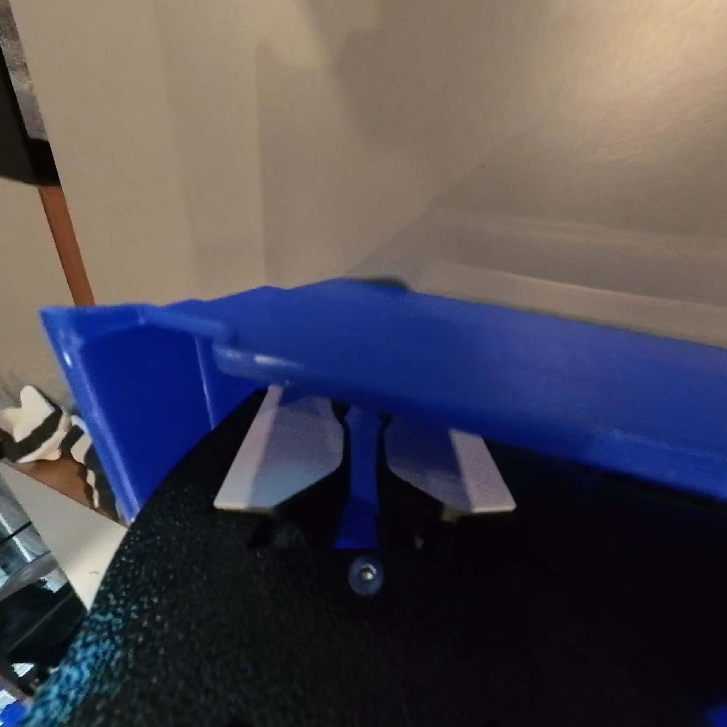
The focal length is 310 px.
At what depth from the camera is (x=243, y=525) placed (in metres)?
0.060

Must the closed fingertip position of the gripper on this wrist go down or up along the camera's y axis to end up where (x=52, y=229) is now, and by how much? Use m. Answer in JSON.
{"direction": "up", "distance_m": 0.074}

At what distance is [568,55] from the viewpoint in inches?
3.47

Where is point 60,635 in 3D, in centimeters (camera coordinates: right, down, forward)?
(-206.9, 186.0, 208.2)

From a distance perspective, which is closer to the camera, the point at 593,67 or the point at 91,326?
the point at 91,326

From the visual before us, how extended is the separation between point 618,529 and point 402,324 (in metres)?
0.148

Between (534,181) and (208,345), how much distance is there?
11.6 cm

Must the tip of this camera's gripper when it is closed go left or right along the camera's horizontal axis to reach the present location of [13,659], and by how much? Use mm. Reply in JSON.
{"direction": "left", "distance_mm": 2115}

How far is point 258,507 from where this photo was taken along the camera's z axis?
0.064 m

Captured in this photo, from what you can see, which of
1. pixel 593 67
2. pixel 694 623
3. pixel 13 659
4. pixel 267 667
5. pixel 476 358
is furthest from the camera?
pixel 13 659

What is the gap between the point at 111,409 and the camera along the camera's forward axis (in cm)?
6.3

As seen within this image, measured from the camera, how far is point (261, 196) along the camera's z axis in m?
0.136

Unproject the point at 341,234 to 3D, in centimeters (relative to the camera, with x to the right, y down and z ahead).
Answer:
(-1.0, -5.6, 13.2)

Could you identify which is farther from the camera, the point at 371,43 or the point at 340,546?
the point at 340,546

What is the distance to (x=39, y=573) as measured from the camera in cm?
212.2

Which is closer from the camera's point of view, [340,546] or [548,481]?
[548,481]

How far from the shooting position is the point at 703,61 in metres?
0.081

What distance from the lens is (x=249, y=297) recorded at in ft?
0.260

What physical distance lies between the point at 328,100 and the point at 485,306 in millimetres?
96

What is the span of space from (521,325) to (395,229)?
2.47 inches

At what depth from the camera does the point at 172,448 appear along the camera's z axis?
0.260ft

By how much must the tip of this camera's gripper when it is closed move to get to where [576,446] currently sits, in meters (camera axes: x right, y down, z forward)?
(0.029, 0.020, -0.103)

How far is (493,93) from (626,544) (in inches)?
7.52

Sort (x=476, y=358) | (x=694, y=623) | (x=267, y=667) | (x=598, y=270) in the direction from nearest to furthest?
(x=267, y=667) < (x=476, y=358) < (x=598, y=270) < (x=694, y=623)

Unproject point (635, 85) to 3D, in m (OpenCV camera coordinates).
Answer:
(0.077, -0.079, 0.086)

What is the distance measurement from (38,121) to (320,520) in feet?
0.804

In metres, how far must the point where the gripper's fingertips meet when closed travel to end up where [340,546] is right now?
0.118
